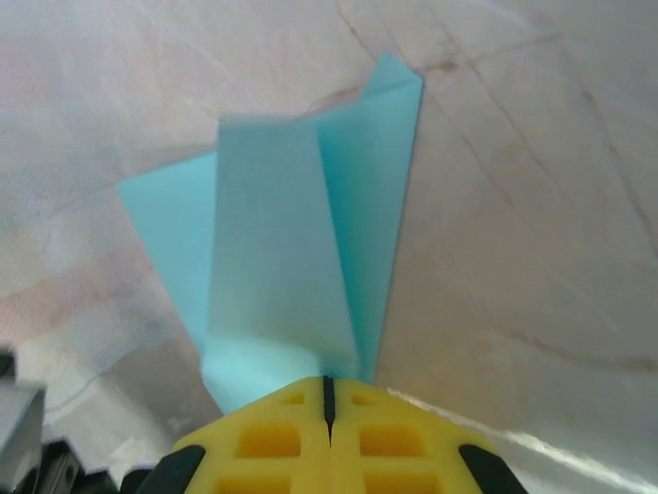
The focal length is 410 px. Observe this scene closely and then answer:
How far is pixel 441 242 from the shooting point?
71 mm

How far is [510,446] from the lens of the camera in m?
0.080

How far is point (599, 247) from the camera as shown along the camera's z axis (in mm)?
58

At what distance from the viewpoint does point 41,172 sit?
14.8 centimetres

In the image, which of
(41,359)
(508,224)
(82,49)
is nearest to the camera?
(508,224)

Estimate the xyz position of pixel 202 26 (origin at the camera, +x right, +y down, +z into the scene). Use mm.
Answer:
(-25, -45, 81)

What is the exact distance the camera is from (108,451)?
252 millimetres

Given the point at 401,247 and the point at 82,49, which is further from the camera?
the point at 82,49

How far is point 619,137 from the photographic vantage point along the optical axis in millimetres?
52

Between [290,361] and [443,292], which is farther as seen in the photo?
[290,361]

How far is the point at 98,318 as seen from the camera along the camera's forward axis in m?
0.173

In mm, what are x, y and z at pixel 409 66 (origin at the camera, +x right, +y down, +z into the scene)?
(13, -28, 62)

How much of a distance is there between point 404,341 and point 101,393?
0.637 feet

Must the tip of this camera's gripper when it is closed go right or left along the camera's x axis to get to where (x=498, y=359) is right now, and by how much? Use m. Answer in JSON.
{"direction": "right", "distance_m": 0.031}

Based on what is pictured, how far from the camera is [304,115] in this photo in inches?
3.00

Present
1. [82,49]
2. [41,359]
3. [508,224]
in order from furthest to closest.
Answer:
1. [41,359]
2. [82,49]
3. [508,224]

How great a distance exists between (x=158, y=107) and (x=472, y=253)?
80 mm

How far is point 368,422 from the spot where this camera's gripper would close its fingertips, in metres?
0.025

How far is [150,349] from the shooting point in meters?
0.156

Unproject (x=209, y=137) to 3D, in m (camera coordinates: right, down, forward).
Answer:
(-0.026, -0.025, 0.092)

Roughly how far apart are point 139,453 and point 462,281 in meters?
0.220

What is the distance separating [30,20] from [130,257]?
73mm

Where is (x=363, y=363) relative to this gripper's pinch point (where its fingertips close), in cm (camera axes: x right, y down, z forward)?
(0.8, -0.8, 0.1)

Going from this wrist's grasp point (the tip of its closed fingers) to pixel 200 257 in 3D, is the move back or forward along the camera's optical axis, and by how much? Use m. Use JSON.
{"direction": "forward", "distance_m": 0.020}

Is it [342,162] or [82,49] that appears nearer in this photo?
[342,162]

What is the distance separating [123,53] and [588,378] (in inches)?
4.69
